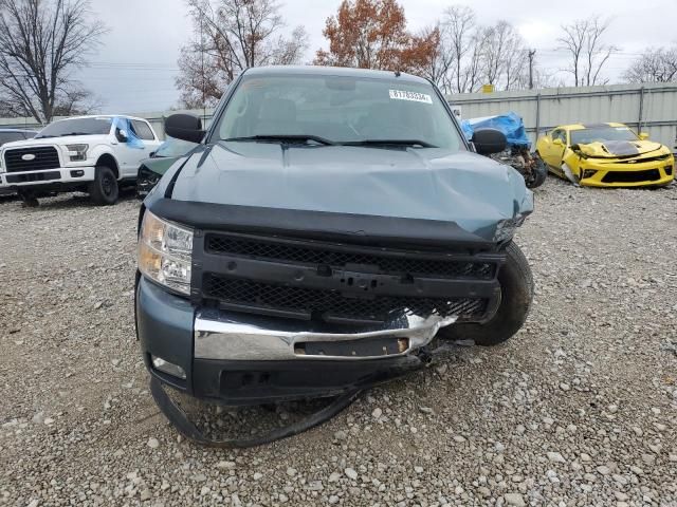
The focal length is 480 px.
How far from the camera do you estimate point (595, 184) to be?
32.8 ft

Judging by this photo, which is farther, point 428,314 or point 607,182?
point 607,182

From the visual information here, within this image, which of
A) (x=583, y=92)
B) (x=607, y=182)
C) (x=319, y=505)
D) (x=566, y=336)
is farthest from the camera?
(x=583, y=92)

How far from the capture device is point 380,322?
1903 mm

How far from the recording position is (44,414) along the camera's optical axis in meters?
2.41

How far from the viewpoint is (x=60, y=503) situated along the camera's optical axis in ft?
6.06

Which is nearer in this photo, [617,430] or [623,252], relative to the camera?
[617,430]

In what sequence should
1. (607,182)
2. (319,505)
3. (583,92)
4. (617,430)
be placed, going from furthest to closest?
(583,92), (607,182), (617,430), (319,505)

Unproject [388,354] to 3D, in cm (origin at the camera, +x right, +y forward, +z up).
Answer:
(20, 195, -41)

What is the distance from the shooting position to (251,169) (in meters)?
2.04

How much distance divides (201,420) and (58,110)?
117 ft

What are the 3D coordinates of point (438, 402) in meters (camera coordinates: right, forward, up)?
(0.52, 2.47, -0.77)

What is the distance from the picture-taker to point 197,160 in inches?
90.7

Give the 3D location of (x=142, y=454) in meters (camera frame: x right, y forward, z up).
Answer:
(-0.86, 2.09, -0.88)

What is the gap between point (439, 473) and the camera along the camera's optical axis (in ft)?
6.60

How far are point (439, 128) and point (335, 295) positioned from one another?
1789mm

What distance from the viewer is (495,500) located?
1.89 meters

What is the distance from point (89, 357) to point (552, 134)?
1230 centimetres

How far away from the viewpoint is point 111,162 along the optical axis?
9789 millimetres

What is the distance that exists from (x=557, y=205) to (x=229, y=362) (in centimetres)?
807

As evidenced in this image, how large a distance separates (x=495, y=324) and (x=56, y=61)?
34781 mm

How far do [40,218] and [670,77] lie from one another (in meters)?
50.4

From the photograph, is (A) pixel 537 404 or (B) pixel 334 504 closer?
(B) pixel 334 504
